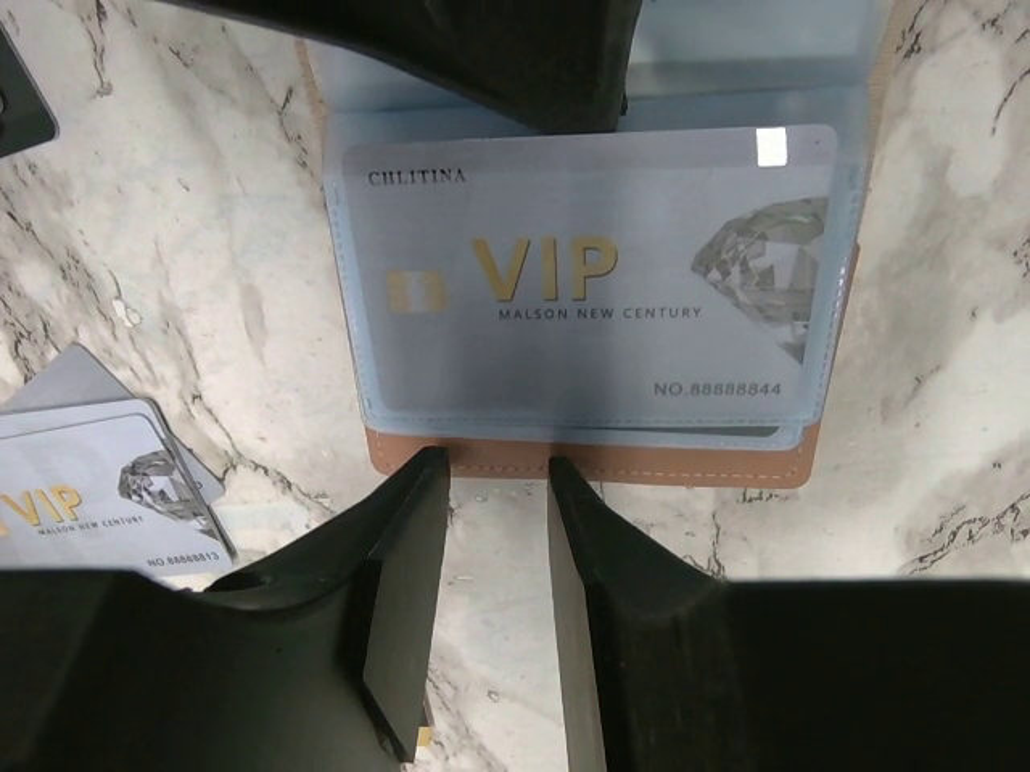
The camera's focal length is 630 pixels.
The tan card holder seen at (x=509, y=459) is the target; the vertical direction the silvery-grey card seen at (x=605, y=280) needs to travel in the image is down.
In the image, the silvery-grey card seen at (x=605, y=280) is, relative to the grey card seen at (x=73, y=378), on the right.
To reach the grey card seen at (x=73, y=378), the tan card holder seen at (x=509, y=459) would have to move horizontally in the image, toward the left.
